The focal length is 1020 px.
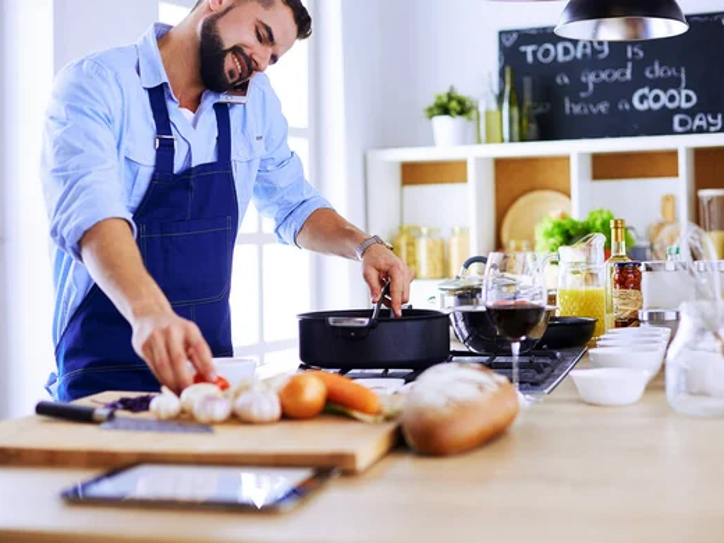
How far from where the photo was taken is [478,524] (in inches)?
35.6

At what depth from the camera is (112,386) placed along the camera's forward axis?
208 centimetres

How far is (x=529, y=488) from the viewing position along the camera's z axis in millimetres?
1019

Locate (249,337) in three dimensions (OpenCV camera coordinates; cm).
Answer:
(-46, 27, 419)

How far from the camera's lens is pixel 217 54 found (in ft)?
7.20

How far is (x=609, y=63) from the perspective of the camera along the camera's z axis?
4869mm

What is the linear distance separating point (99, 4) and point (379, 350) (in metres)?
1.74

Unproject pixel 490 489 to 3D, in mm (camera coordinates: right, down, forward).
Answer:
(129, 218, 1020)

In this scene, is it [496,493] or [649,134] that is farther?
[649,134]

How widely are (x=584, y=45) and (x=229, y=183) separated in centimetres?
308

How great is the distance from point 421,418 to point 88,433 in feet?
1.39

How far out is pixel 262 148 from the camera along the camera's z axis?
2448mm

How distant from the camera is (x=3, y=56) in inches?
111

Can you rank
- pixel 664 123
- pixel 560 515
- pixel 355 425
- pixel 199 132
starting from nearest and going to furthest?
pixel 560 515 → pixel 355 425 → pixel 199 132 → pixel 664 123

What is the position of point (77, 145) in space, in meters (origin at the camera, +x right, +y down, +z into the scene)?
(-0.51, -0.22, 1.83)

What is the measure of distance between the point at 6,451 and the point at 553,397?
31.4 inches

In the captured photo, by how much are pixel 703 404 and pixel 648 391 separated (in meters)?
0.25

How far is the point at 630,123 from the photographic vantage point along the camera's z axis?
15.9 ft

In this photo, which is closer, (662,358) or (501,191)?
(662,358)

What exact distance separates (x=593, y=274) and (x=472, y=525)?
147cm

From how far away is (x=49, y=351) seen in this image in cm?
277

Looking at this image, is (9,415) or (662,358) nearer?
(662,358)

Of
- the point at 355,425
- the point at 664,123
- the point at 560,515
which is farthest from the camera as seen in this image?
the point at 664,123
